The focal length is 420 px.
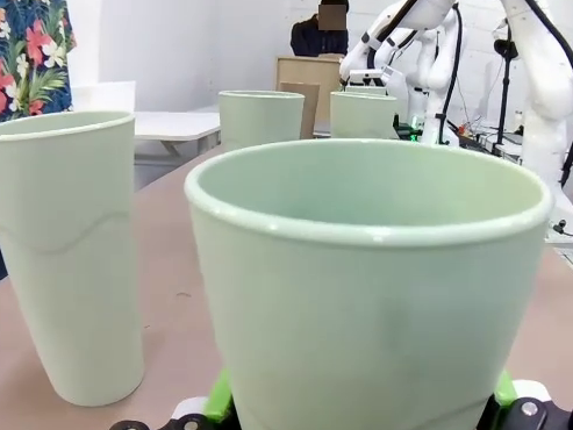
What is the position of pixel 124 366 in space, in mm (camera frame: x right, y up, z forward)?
(-97, -88, 226)

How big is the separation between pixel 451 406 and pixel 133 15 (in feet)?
7.840

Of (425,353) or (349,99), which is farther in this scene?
(349,99)

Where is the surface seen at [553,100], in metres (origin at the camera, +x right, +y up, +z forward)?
(0.559, 0.248, 0.743)

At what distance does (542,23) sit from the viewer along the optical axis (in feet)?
2.335

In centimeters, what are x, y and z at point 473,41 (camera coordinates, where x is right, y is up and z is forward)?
(146.0, 139.8, 292.8)

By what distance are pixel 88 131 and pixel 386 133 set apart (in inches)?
16.28

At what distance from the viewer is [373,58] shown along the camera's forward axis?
106.7 centimetres

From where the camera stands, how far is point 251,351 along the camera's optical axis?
0.235 feet

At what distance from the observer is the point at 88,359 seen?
206mm

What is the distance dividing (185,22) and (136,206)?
2568 mm

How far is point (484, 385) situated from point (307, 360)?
1.53 inches

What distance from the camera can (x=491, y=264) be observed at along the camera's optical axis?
57 millimetres

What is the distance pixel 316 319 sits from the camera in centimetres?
6.0

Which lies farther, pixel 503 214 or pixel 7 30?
pixel 7 30

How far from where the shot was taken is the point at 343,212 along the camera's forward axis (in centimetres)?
12.3

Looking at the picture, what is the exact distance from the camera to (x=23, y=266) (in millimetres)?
176

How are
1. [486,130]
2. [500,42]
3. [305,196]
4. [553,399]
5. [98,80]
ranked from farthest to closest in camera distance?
1. [486,130]
2. [500,42]
3. [98,80]
4. [553,399]
5. [305,196]

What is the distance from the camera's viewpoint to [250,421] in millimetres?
85

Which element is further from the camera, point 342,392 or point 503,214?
point 503,214

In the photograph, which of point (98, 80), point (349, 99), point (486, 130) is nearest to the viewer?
point (349, 99)

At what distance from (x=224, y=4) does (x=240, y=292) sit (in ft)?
12.460

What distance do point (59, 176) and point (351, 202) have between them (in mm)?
125
